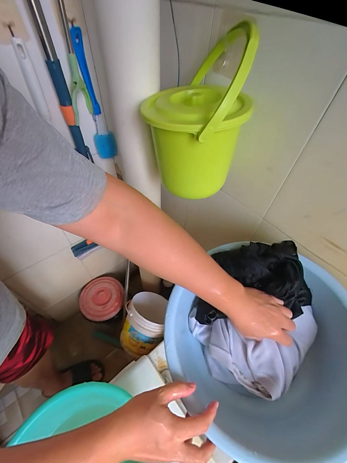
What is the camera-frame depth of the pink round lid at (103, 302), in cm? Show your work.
Edges: (101, 276), (101, 321)
Real size parallel to the image plane ≈ 22.0 cm
Size in pixels = 321 − 276 = 45 px
Focal length ≈ 200 px
Depth = focal length × real size ÷ size in pixels = 200 × 22.0 ÷ 45 = 97.8 cm
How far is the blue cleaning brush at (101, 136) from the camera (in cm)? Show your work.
Edges: (71, 22), (113, 158)
Real size parallel to the image plane ≈ 37.8 cm
Size in pixels = √((113 − 71)² + (158 − 22)²) = 142 px
Depth = focal length × real size ÷ size in pixels = 200 × 37.8 ÷ 142 = 53.2 cm
